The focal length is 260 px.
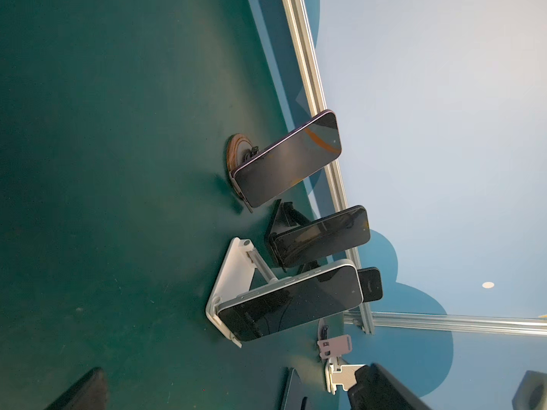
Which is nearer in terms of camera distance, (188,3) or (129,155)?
(129,155)

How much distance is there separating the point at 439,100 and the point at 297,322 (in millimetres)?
478

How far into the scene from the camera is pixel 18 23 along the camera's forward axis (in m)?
0.141

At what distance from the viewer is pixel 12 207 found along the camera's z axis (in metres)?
0.125

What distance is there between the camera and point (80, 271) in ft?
0.503

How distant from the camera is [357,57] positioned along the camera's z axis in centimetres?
51.5

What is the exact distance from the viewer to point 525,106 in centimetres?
51.4

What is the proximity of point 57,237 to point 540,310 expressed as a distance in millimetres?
1072

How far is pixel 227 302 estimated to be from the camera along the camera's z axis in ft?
0.852

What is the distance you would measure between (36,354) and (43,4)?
0.207 m

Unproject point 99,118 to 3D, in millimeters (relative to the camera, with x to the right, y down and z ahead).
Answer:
(-132, -61, 180)

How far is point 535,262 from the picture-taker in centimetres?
69.1

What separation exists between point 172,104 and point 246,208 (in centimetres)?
16.4

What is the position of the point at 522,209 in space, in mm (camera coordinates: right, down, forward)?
(517, 11, 623)

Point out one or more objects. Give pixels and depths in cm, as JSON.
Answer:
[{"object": "white stand", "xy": [228, 276], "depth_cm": 29.3}]

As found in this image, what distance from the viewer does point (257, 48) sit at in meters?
0.476

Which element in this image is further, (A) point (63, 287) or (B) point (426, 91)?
(B) point (426, 91)

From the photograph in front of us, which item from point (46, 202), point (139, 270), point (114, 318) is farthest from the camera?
point (139, 270)
